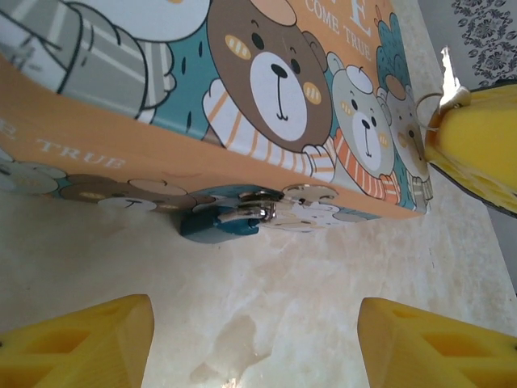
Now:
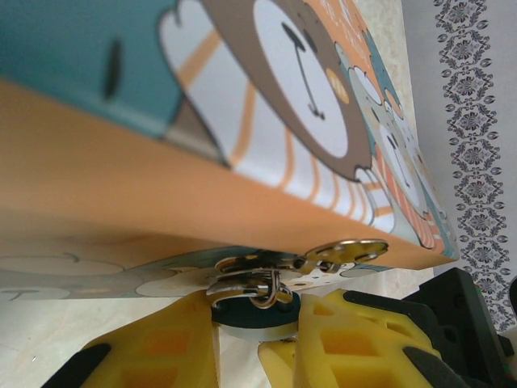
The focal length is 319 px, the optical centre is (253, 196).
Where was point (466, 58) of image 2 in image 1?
[490, 35]
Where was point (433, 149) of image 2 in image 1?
hidden
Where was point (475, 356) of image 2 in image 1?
out of view
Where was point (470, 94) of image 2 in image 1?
[502, 68]
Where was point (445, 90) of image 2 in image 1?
[475, 69]
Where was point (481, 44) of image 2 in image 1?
[503, 20]
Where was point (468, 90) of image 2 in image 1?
[499, 64]
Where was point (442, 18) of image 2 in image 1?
[459, 5]
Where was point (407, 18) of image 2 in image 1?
[424, 12]
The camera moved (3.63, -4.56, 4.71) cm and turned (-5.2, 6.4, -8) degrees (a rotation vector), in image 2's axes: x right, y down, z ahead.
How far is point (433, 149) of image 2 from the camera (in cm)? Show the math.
Same point in image 1: hidden, so can't triangulate
Estimated depth ~ 57.9 cm
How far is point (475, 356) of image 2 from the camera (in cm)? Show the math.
Same point in image 1: out of view, so can't triangulate
Estimated depth ~ 12.6 cm
